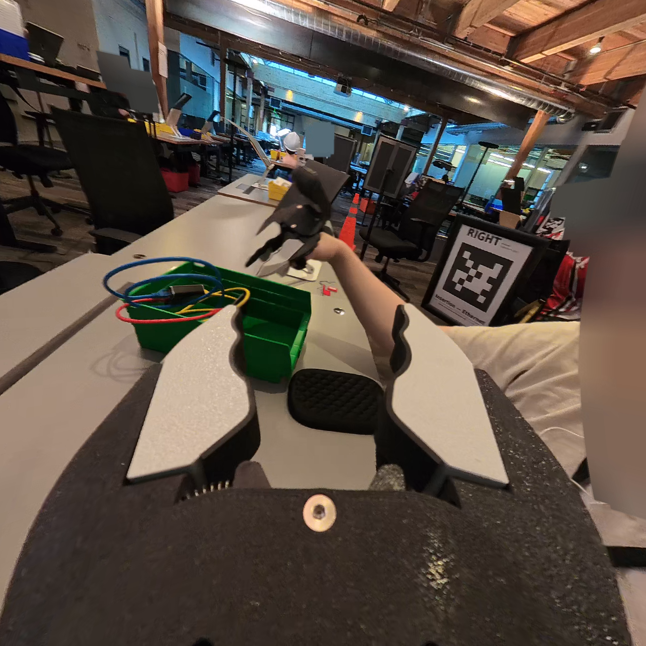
Q1. How far back from the lens is the spot at pixel [501, 311] in centimetres?
A1. The depth is 72.7 cm.

Q2. How far back from the lens is the spot at pixel [330, 308] in centimetres?
A2. The depth is 78.8 cm.

Q3. How far back from the lens is the spot at pixel [504, 275] in centimetres?
A3. The depth is 70.6 cm.

Q4. How far back from the lens is the spot at pixel [245, 307] in centimetres?
A4. The depth is 62.8 cm.

Q5. How far back from the lens is the spot at pixel [162, 58] in centimetres?
A5. The depth is 469.1 cm.

Q6. How far back from the lens is the spot at pixel [515, 205] in centimetres?
A6. The depth is 278.5 cm.

Q7. How far back from the lens is the spot at pixel [62, 100] in centimetres?
A7. 408.2 cm from the camera.

Q8. Let me check the distance from the spot at pixel [245, 307] to the spot at pixel [515, 205]. (in centimetres)
A8. Roughly 326.9 cm in a straight line.

